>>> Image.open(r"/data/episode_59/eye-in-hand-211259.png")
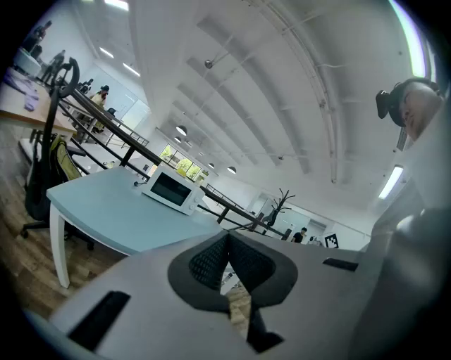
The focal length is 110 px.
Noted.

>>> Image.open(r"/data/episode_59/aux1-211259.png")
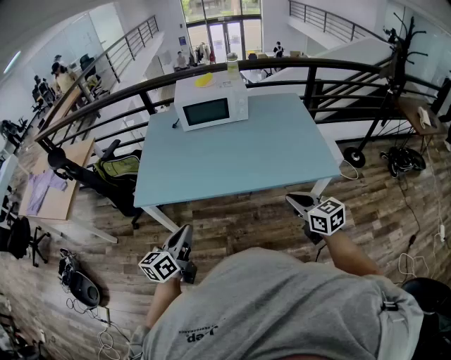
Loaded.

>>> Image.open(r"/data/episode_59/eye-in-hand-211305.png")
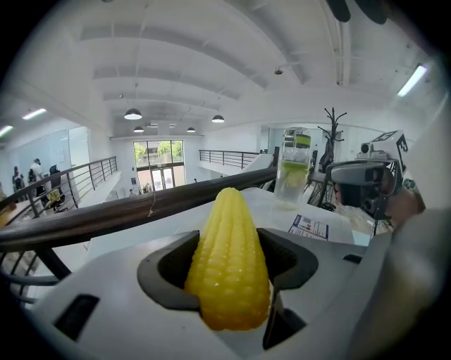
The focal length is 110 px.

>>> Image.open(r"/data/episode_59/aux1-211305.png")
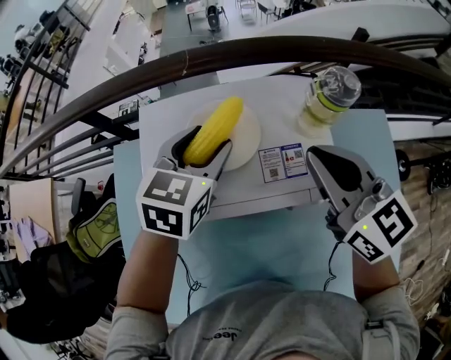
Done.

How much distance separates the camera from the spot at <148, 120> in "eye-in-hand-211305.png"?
14.4 ft
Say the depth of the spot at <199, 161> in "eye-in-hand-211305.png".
22.5 ft
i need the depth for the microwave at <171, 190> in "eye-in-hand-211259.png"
2.4 ft
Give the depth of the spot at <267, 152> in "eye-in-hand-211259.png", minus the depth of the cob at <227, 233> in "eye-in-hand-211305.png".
13.8 ft
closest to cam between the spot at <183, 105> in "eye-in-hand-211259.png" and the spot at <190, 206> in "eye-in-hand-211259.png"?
the spot at <190, 206> in "eye-in-hand-211259.png"
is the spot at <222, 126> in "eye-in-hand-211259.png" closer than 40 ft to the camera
yep
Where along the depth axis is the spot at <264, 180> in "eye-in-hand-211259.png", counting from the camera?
16.9 ft
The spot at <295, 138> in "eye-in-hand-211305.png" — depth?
0.6 ft
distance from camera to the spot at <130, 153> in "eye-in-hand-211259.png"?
2.7 ft
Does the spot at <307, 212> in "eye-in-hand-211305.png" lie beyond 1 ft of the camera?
nope
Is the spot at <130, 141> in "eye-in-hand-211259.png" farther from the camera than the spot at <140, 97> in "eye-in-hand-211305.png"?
nope
